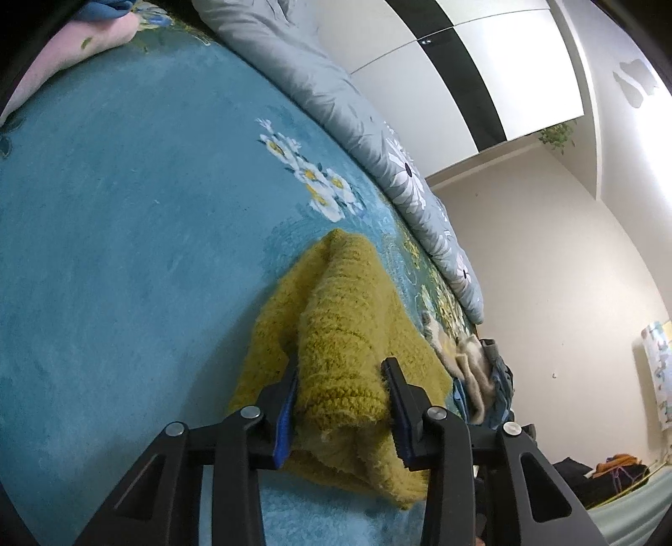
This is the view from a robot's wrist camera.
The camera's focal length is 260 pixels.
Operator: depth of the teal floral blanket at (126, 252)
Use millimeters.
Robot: 112
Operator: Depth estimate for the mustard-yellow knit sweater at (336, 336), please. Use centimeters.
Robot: 11.4
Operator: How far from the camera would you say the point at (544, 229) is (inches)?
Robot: 80.8
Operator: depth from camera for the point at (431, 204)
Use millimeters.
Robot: 766
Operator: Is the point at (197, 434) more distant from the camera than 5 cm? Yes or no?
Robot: Yes
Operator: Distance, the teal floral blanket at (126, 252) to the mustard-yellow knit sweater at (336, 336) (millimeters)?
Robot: 132
